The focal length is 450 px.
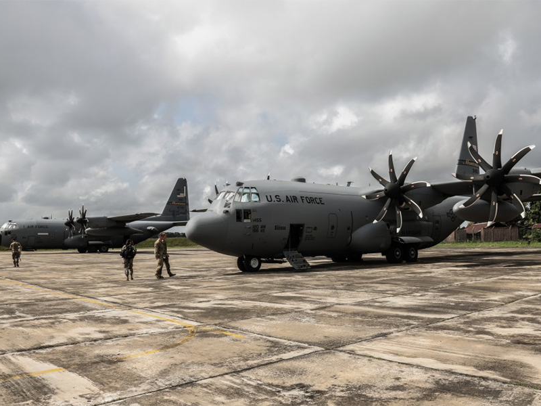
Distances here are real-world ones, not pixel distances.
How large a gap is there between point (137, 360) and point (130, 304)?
539cm

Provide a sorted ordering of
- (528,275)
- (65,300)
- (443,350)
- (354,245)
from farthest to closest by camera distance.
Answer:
(354,245) → (528,275) → (65,300) → (443,350)

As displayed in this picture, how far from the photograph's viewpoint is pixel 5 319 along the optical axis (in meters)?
9.24

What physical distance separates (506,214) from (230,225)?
40.6 feet

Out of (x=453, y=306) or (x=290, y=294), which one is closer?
(x=453, y=306)

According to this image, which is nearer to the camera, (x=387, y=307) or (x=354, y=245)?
(x=387, y=307)

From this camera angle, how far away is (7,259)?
121ft

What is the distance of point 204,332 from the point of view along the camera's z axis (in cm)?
754

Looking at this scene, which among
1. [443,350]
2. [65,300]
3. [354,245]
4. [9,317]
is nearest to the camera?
[443,350]

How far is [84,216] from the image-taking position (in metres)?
46.4

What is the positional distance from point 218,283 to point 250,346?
9155 mm

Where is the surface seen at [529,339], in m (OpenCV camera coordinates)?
(3.86, 2.04, 6.60)

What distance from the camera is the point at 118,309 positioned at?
10255mm

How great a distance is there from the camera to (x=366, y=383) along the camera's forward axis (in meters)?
4.79

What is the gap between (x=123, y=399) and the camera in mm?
4457

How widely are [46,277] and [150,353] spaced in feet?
52.2

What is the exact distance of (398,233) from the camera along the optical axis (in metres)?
24.5

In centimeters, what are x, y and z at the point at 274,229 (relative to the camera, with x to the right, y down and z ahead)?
(20, 121, 2025)

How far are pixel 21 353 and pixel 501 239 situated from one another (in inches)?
2443

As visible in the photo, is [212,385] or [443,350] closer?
[212,385]

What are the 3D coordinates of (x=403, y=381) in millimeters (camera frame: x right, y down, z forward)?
(1449, 1943, 4845)

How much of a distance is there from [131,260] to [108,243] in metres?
31.5

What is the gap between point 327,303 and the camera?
10.5 m
